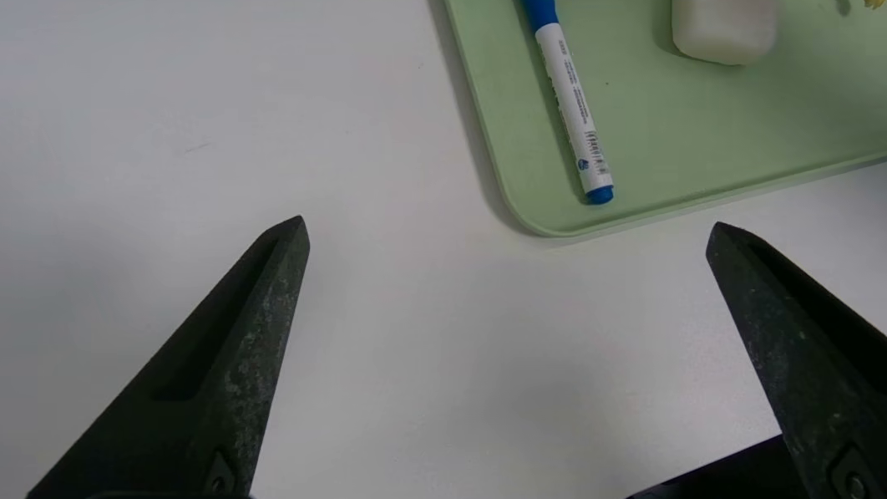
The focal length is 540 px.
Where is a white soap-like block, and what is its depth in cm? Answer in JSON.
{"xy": [722, 4], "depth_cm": 32.1}
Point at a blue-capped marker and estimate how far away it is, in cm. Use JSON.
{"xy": [566, 87], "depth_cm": 30.4}
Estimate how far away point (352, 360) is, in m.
0.270
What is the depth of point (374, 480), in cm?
26.3
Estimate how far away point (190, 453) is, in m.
0.067
